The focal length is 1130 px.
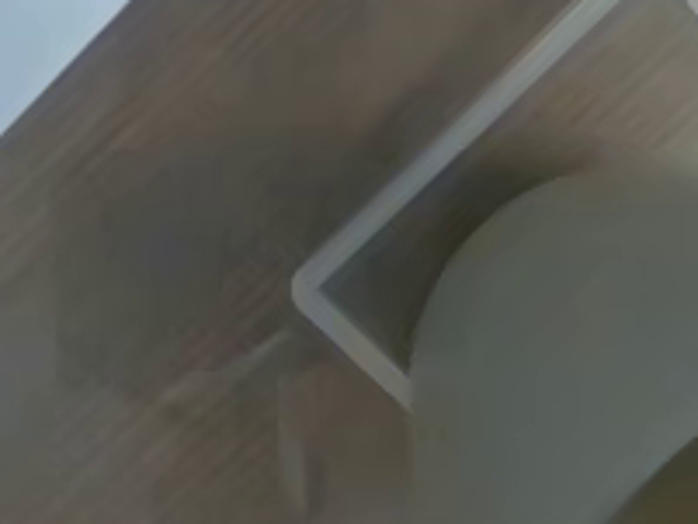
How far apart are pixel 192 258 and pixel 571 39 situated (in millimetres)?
61

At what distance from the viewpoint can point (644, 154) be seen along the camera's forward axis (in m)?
0.16

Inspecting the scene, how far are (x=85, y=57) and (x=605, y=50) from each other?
7.0 cm

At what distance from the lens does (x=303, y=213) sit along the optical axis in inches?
6.28

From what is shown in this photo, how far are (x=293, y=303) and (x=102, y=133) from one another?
3.4cm

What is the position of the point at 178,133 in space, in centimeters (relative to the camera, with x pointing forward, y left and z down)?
(15.5, 2.2, -1.7)

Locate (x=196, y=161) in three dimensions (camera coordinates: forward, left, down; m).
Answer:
(0.156, 0.020, -0.013)

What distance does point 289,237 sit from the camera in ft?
0.53

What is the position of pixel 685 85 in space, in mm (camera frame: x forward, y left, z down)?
(160, -49, -26)

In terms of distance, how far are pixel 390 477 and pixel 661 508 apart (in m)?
0.04

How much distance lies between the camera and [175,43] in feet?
0.50

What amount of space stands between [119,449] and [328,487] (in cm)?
3.1

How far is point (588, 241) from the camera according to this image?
6.14 inches

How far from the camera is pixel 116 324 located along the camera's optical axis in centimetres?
16.1

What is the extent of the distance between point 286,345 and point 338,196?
0.02 meters

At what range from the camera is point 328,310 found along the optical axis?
164 millimetres

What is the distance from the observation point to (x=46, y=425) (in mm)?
164

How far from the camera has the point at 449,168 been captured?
16.0 centimetres
